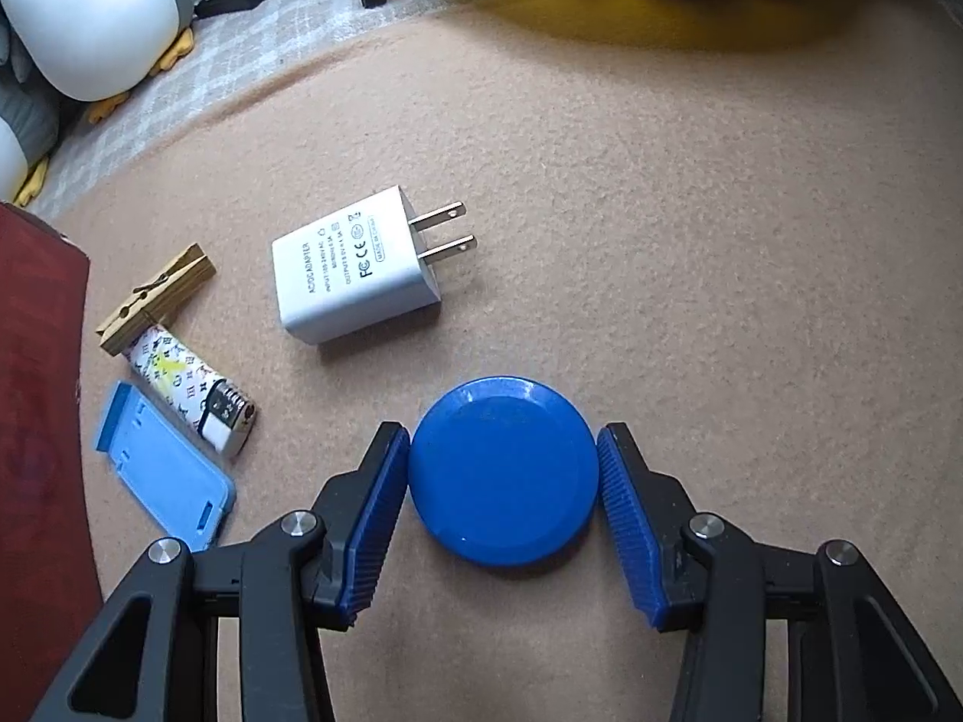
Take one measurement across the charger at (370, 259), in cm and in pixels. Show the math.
Actual size ≈ 3.8 cm
Edge pixels: (352, 204), (390, 319)
Size in pixels = sqrt((390 - 352)^2 + (319 - 204)^2) = 121 px
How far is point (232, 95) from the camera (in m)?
0.20
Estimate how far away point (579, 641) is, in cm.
11.3
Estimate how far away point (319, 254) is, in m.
0.14
